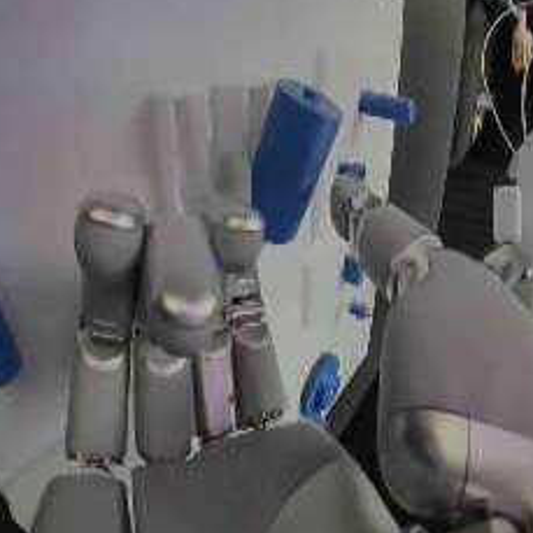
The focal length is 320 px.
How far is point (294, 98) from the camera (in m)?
0.128
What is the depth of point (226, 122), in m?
0.147
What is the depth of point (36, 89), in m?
0.079
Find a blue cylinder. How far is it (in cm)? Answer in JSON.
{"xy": [299, 129], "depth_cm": 13.1}
